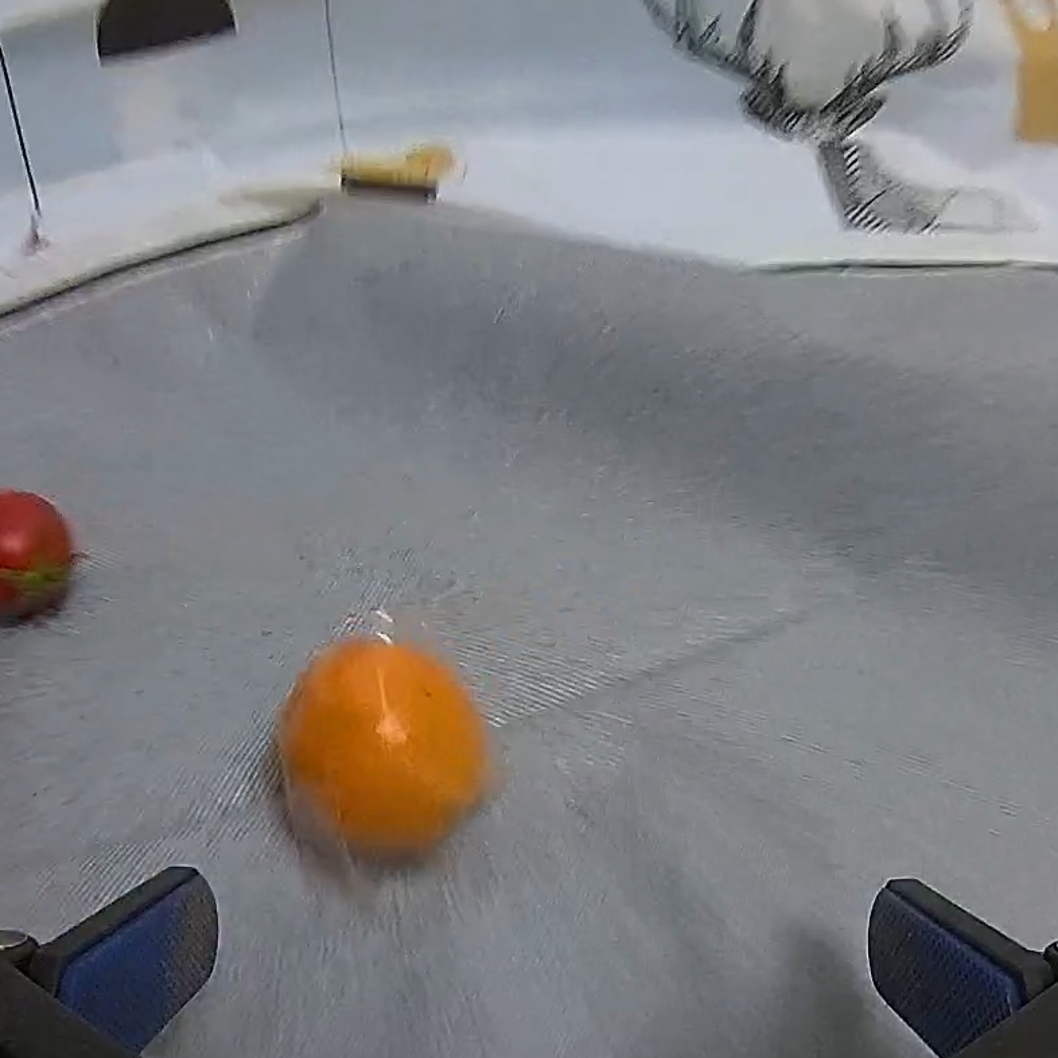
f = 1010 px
(1) If this photo were turned upside down, which would then appear lower in it: the orange fruit at x=382, y=753 or the tomato at x=16, y=553?
Solution: the tomato
(2) If this photo were printed as a transparency, would the tomato at x=16, y=553 appear on the right or left when viewed face-up?
Solution: left
(3) Sweeping the orange fruit at x=382, y=753 away from the tomato at x=16, y=553 means moving it which way in the image, left or right?
Solution: right
